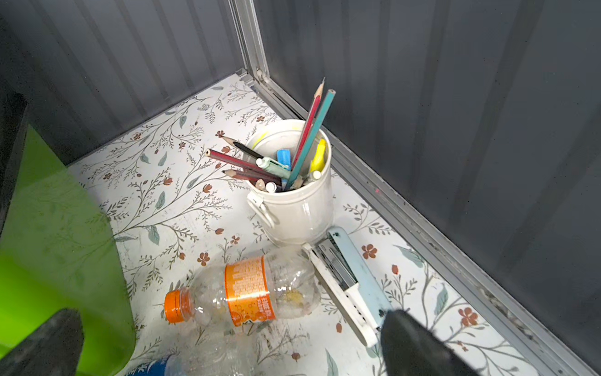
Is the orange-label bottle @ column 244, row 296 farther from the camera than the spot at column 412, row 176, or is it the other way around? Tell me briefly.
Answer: The spot at column 412, row 176 is the farther one.
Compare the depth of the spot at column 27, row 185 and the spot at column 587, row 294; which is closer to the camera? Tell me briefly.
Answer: That would be the spot at column 27, row 185.
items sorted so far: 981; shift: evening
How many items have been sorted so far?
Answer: So far, 981 items have been sorted.
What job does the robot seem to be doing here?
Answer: It may be picking up or tidying the items on the surface, but the photo doesn't make the task certain.
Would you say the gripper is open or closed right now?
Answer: It looks open.
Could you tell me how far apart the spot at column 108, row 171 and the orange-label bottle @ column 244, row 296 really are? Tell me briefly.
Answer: Estimated: 14.4 inches.
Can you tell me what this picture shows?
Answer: A floral-patterned surface beside dark ribbed panels holds a white pot of pencils and other stationery, clear plastic bottles, and an open case with a pale blue lid, with a translucent green object at the left edge.
